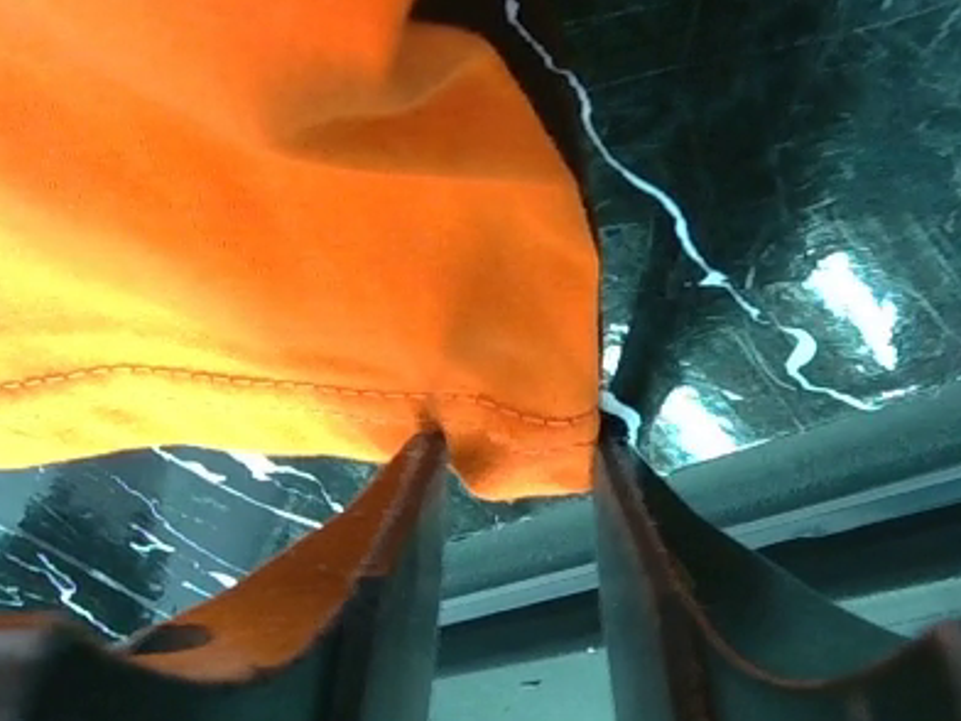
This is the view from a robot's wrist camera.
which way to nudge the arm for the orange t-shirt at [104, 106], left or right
My answer: left.

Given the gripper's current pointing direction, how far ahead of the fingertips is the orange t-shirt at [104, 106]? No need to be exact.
1 cm from the fingertips.

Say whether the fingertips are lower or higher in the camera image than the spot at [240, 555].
The fingertips are higher in the camera image.

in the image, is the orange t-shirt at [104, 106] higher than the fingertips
Yes.

